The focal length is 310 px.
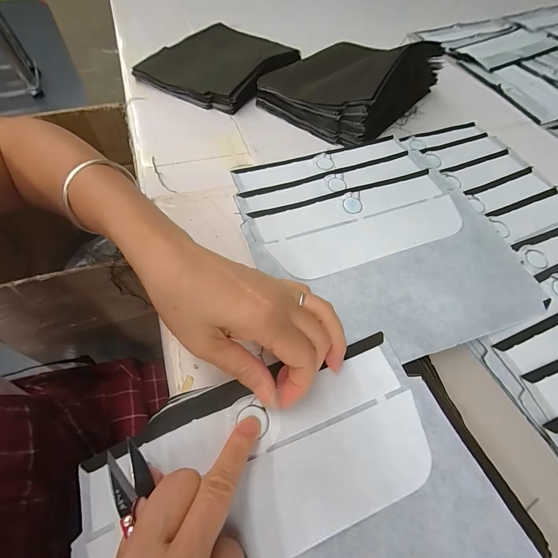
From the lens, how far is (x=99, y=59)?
125.4cm

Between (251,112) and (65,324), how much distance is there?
1.402 ft

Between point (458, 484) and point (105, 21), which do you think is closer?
point (458, 484)

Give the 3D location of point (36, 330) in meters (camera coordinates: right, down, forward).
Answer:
(-0.339, 0.072, 0.431)

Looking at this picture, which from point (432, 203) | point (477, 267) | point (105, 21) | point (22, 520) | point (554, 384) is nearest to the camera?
point (22, 520)

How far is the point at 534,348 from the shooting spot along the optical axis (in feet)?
0.877

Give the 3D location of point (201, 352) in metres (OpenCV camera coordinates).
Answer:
(-0.049, 0.046, 0.192)

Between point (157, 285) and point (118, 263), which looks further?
point (118, 263)

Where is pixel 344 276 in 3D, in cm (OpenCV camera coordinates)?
(6.3, -0.3, 29.7)

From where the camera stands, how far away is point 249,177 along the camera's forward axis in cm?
37.1

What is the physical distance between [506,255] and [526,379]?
0.131 metres

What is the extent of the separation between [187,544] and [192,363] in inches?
4.90

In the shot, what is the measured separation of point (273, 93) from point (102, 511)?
524 mm

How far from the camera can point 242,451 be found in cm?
18.7

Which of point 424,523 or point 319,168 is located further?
point 319,168

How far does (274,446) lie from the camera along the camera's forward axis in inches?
8.08

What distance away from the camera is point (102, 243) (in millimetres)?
576

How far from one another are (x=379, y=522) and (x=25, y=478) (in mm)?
242

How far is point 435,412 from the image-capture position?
22.1 centimetres

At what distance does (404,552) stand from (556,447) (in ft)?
0.496

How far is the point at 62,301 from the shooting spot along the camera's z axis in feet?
1.320

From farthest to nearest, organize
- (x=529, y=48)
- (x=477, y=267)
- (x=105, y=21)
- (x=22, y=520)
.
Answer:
1. (x=105, y=21)
2. (x=529, y=48)
3. (x=477, y=267)
4. (x=22, y=520)

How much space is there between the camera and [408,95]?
491mm
